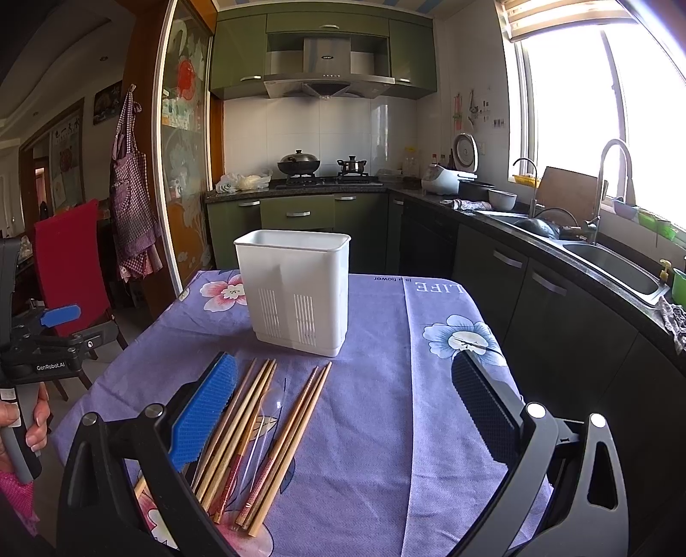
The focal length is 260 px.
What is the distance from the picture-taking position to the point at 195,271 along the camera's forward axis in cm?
146.8

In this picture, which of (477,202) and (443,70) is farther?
(443,70)

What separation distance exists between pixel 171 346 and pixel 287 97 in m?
2.22

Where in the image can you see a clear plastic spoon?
(268, 411)

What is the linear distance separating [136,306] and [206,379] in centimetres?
240.8

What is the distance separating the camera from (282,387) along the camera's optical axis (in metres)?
0.30

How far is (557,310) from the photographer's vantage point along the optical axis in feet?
1.66

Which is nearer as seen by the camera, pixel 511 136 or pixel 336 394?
pixel 336 394

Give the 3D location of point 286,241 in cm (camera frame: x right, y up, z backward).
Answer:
(-7.4, 5.6, -35.2)

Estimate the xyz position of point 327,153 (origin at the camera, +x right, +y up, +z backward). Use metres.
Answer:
(-0.118, 1.113, -2.076)

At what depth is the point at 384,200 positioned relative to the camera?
1759 mm

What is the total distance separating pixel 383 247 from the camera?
6.290 ft

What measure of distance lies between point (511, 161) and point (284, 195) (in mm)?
1433

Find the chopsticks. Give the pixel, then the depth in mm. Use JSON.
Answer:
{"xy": [281, 441], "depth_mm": 229}

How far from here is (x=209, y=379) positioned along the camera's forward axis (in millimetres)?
87

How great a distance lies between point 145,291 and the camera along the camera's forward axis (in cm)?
124.3

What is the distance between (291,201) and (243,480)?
158.1 cm

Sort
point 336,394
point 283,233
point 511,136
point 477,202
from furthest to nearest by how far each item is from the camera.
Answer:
point 511,136 > point 477,202 > point 283,233 > point 336,394

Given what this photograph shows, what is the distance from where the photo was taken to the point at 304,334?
13.59 inches
